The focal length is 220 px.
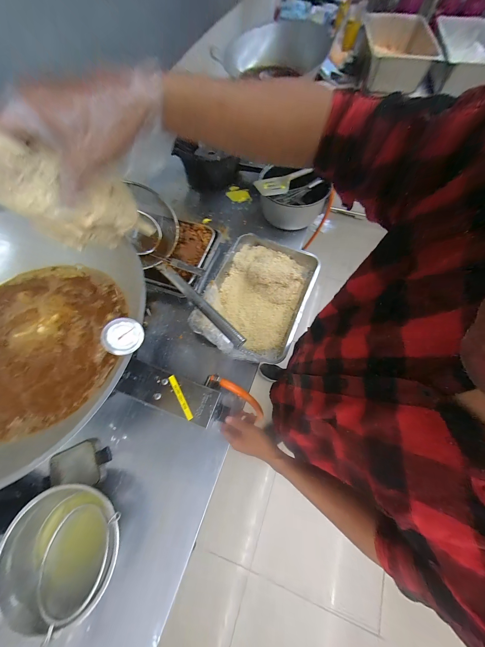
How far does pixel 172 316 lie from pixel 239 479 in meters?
1.160

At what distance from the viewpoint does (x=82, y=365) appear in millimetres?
423

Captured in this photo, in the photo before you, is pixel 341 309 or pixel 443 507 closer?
pixel 443 507

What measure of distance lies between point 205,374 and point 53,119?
57.1cm

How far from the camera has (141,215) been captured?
757 mm

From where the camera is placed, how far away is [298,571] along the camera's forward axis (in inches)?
45.27

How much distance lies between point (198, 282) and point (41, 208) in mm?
493

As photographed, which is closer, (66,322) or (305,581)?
(66,322)

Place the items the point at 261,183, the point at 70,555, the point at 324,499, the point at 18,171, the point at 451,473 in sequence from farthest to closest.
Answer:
the point at 261,183, the point at 70,555, the point at 324,499, the point at 18,171, the point at 451,473

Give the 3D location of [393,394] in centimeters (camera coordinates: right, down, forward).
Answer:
(13.9, 6.5, 20.5)

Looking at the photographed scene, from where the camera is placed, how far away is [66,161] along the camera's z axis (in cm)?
20.1

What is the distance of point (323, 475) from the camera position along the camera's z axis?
1.376 feet

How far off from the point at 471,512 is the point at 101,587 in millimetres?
601

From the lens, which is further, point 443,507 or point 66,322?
point 66,322

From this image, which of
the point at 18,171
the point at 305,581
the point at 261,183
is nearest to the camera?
the point at 18,171

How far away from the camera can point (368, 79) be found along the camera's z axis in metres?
1.002

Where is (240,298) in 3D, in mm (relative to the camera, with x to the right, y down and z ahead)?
(-5, -80, 701)

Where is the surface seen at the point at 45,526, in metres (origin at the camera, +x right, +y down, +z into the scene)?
(-0.414, 0.427, 0.469)

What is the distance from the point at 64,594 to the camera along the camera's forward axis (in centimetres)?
41.7

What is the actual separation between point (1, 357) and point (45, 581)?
16.96 inches

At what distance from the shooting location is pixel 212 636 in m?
1.325

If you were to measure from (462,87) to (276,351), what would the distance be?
158.2cm

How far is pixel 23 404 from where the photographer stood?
0.401 m
